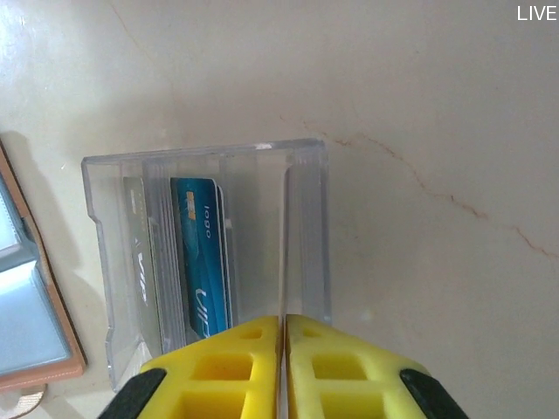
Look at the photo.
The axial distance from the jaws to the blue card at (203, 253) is three centimetres.
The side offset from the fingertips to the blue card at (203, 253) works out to three centimetres left.
